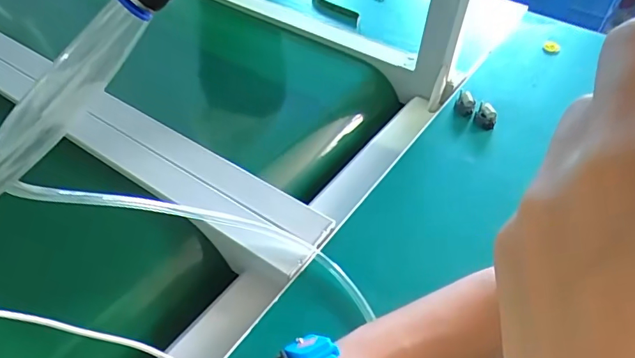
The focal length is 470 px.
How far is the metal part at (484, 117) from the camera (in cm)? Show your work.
Opposite edges: (491, 104), (480, 128)
True size ≈ 3.3 cm
Size in pixels = √((491 − 480)² + (128 − 104)²) = 26 px
Depth = focal length × true size / size in pixels = 470 × 3.3 / 26 = 59.7 cm
